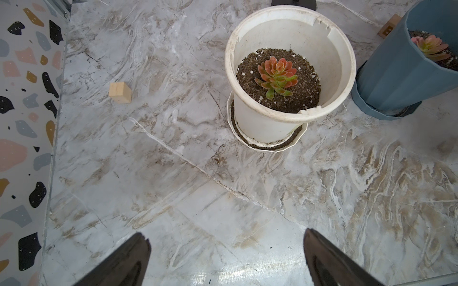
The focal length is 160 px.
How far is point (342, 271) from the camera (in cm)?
6.4
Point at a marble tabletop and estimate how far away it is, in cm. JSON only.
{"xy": [173, 186], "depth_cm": 30.6}
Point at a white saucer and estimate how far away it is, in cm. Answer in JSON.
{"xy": [268, 146], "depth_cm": 31.8}
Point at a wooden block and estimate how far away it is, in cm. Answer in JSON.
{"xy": [120, 92], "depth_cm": 32.7}
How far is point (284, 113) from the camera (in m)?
0.188
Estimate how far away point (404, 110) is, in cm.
33.0
